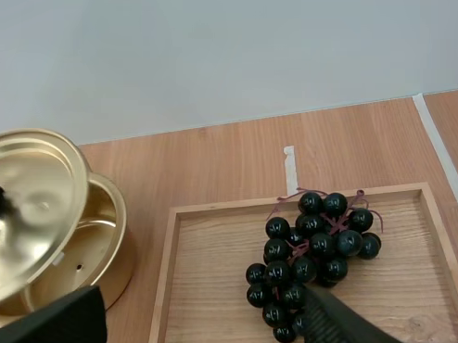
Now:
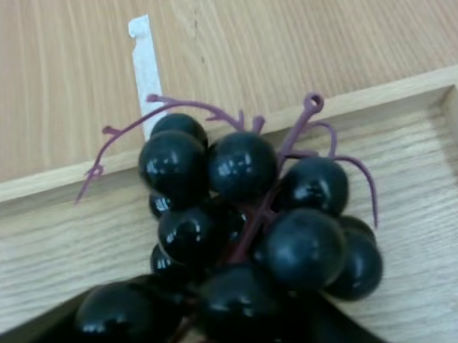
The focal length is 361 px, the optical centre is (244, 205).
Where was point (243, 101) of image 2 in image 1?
[333, 186]
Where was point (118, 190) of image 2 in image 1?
[276, 212]
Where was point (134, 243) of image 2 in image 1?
hidden
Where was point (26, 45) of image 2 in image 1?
[235, 150]
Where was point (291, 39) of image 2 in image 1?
[358, 164]
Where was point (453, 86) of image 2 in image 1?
[421, 190]
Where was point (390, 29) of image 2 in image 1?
[403, 166]
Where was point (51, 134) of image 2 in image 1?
[244, 188]
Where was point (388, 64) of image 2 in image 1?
[400, 180]
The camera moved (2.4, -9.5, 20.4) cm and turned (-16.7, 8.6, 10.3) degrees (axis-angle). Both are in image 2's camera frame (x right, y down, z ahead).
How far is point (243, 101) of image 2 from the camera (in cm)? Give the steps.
In image 1: (333, 186)
Lens distortion: small
Without the rotation = (333, 186) rotated by (16.7, -8.6, -10.3) degrees = (266, 66)
Disparity in y = 66 − 101 = -35 px
Pixels from centre = 66 − 205 = -139 px
Depth = (focal length × move down − pixels from centre × move ahead) / disparity = (361 × (-9.5) − (-139) × 20.4) / (-35) = (-3429.5 − (-2835.6)) / (-35) = -593.9 / (-35) = 17.0 cm
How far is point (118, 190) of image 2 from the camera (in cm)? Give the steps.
In image 1: (276, 212)
Lens distortion: small
Without the rotation = (276, 212) rotated by (16.7, -8.6, -10.3) degrees = (213, 104)
Disparity in x = 213 − 118 = 95 px
Pixels from centre = 213 − 244 = -31 px
Depth = (focal length × move right − pixels from centre × move ahead) / disparity = (361 × 2.4 − (-31) × 20.4) / 95 = (866.4 − (-632.4)) / 95 = 1498.8 / 95 = 15.8 cm
